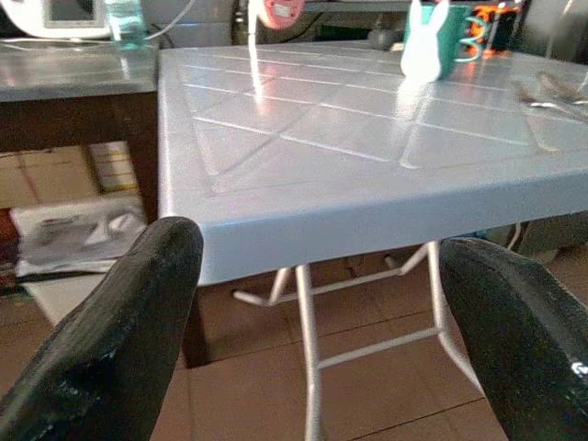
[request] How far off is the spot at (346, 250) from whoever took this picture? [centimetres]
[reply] 25.2 cm
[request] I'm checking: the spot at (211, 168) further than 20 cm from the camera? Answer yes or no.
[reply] yes
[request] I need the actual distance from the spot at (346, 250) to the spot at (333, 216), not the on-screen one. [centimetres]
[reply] 2.9 cm
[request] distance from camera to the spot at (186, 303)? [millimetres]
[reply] 92 mm
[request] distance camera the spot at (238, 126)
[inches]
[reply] 14.1 in
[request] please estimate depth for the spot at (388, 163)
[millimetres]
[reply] 289 mm
